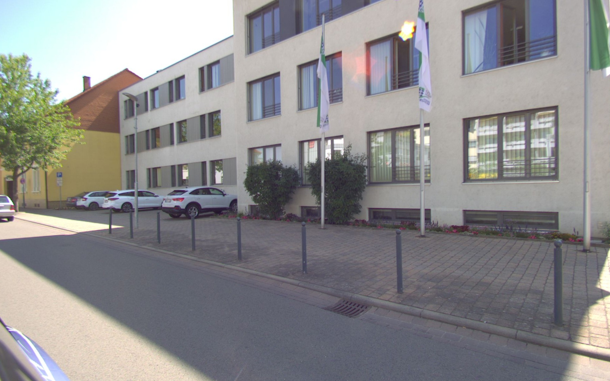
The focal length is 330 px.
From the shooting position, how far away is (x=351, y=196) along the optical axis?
11.5 meters

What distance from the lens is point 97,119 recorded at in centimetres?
3071

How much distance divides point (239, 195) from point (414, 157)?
915 centimetres

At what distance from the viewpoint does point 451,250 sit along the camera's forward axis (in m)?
7.27

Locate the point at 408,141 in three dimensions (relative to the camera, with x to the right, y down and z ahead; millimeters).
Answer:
(3711, -1716, 11927)

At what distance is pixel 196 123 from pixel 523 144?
66.7 ft

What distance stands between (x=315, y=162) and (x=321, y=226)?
2.25 metres

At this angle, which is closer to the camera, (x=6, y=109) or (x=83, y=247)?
(x=83, y=247)

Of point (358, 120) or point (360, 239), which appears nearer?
point (360, 239)

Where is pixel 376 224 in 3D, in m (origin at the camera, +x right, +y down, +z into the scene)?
(2.39, 1.13, 11.13)

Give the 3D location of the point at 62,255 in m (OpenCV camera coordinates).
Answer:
(-5.97, 1.55, 8.02)

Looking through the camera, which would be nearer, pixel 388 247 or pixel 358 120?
pixel 388 247

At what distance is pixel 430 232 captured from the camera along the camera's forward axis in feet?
31.1

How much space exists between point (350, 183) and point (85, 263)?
7.72 meters

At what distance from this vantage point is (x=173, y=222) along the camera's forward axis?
15.4 m

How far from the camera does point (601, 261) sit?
20.2 feet

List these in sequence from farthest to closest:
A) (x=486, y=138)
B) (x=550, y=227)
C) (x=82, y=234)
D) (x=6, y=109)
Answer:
1. (x=6, y=109)
2. (x=82, y=234)
3. (x=486, y=138)
4. (x=550, y=227)

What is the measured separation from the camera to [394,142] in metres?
12.0

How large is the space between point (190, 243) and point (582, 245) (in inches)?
373

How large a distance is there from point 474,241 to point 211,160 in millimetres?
18424

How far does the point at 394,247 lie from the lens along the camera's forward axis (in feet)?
25.8

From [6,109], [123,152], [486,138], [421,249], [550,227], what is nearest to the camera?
[421,249]

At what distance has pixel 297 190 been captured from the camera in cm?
1447
